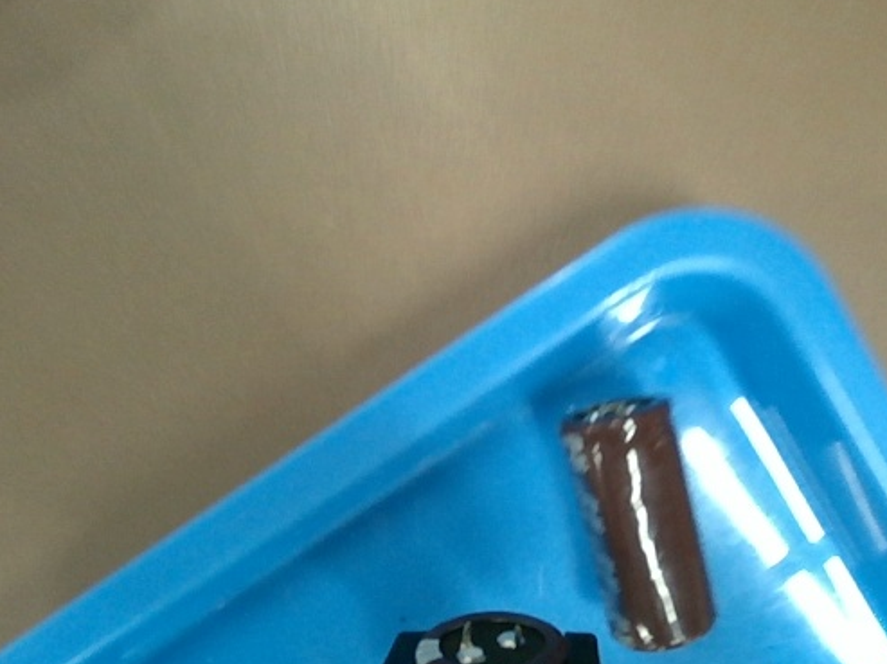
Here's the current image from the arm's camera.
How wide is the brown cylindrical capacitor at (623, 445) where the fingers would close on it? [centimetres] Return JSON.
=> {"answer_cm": 2.5}
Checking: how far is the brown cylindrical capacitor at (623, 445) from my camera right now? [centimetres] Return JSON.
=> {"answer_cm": 16.6}
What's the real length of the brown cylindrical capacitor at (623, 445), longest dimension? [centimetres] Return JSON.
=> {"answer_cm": 6.3}
